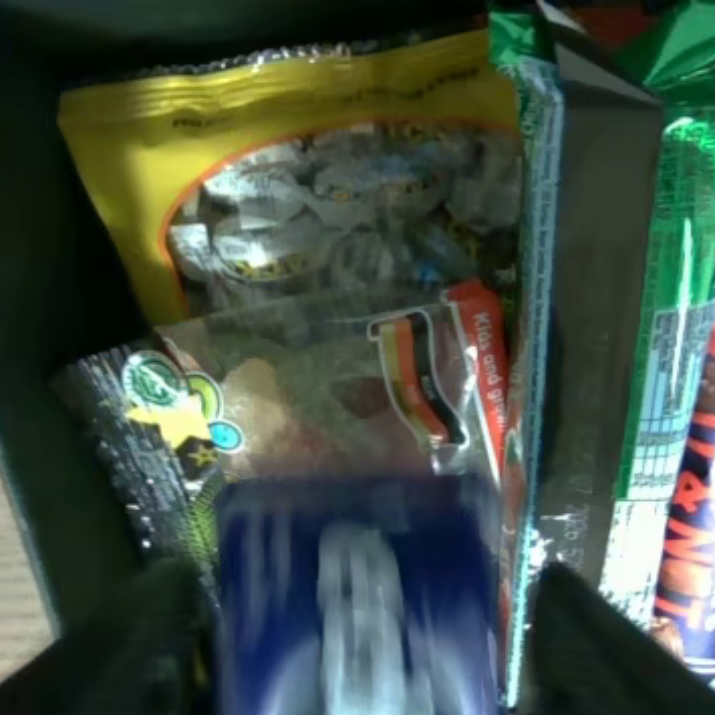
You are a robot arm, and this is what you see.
Compared with the blue packet at (357, 556), which side edge of the frame is the green packet at (639, 121) closer to, left or right?
A: left B: right
Answer:
B: right
Suppose the gripper picks items starting from the bottom of the frame and working up. Which of the blue packet at (357, 556) or the green packet at (639, 121) does it pick first?
A: the green packet B: the blue packet
Answer:
B: the blue packet
If this photo were printed on thin paper and viewed through the back against a light, would the blue packet at (357, 556) appear to the right or left of the green packet at (639, 121)?
A: right B: left
Answer:
A: right
